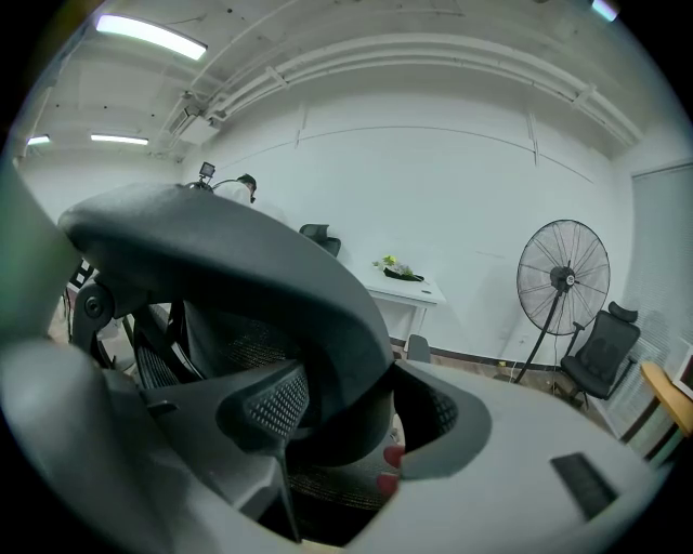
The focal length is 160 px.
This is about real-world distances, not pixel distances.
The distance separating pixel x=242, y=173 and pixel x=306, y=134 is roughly 1.23 m.
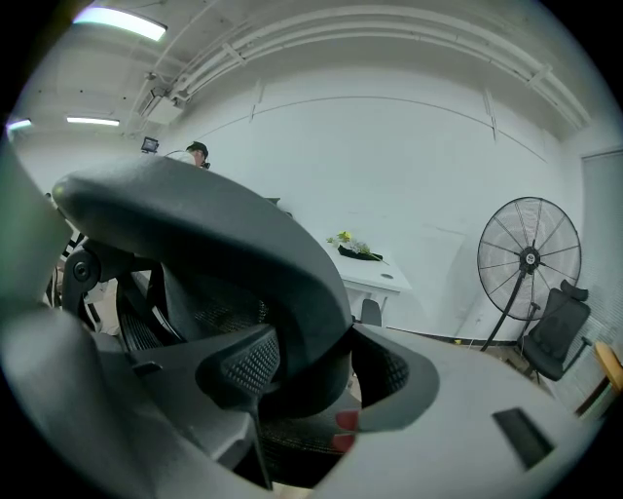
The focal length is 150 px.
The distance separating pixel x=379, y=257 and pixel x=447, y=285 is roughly 0.75 m.
